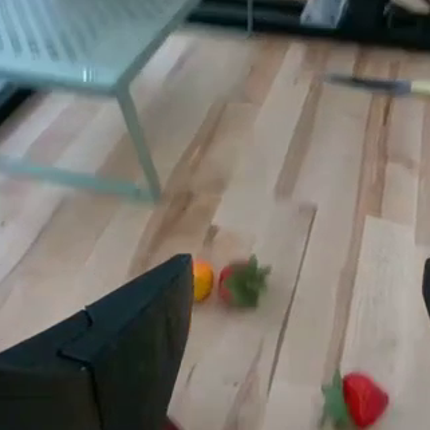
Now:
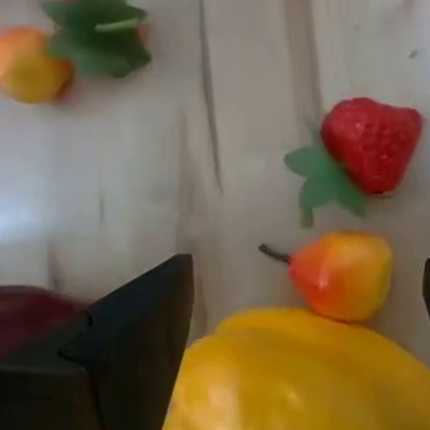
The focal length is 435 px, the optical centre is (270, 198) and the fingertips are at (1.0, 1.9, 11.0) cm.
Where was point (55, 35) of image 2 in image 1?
[223, 275]
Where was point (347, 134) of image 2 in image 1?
[355, 389]
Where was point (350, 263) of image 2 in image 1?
out of view
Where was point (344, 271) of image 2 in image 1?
out of view
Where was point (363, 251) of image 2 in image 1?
out of view
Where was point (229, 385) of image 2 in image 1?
out of view
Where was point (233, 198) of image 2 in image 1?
[274, 403]
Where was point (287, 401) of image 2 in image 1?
out of view
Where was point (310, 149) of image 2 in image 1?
[335, 388]
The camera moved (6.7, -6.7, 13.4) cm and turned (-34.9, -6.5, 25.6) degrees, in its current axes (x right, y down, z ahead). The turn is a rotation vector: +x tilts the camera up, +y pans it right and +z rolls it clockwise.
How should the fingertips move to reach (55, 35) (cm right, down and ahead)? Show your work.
In image 1: (223, 275)
Lens distortion: small
Without the rotation = (223, 275) rotated by (34.9, 6.5, -25.6) degrees = (248, 9)
Shift in x = 248 - 55 = 193 px
Pixels from centre = 248 - 270 = -22 px
Depth = (focal length * move right - pixels from centre * move ahead) / shift = (435 * 6.7 - (-22) * 13.4) / 193 = (2914.5 - (-294.8)) / 193 = 3209.3 / 193 = 16.6 cm
Right of the camera = (x - centre x) * depth / focal length = (55 - 270) * 16.6 / 435 = -8.2 cm
Down from the camera = (y - centre y) * depth / focal length = (35 - 198) * 16.6 / 435 = -6.2 cm
Offset = (right, down, depth) - fingertips = (-8.2, -6.2, 16.6) - (1.0, 1.9, 11.0) = (-9.2, -8.1, 5.6) cm
Between the fingers? no
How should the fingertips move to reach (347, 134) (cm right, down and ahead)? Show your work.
In image 1: (355, 389)
Lens distortion: small
Without the rotation = (355, 389) rotated by (34.9, 6.5, -25.6) degrees = (418, 56)
Shift in y = 56 - 134 = -78 px
Pixels from centre = 56 - 198 = -142 px
Depth = (focal length * move down - pixels from centre * move ahead) / shift = (435 * (-6.7) - (-142) * 13.4) / (-78) = (-2914.5 - (-1902.8)) / (-78) = -1011.7 / (-78) = 13.0 cm
Right of the camera = (x - centre x) * depth / focal length = (347 - 270) * 13.0 / 435 = 2.3 cm
Down from the camera = (y - centre y) * depth / focal length = (134 - 198) * 13.0 / 435 = -1.9 cm
Offset = (right, down, depth) - fingertips = (2.3, -1.9, 13.0) - (1.0, 1.9, 11.0) = (1.3, -3.8, 2.0) cm
Between the fingers? no
